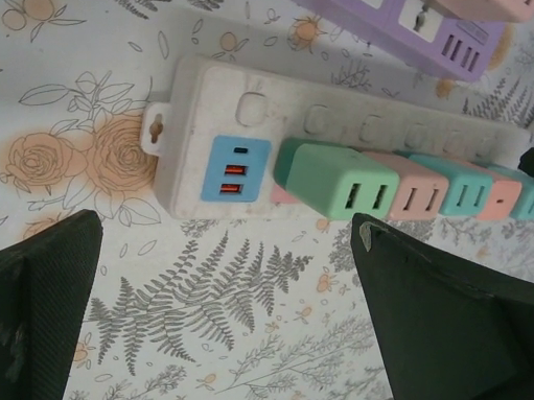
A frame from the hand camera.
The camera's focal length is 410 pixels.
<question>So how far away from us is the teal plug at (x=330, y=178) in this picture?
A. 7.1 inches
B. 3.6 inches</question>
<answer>A</answer>
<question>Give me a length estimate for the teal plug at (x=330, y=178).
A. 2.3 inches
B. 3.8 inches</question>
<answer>A</answer>
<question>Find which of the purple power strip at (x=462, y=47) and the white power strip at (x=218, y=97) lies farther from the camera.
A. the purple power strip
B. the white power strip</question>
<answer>A</answer>
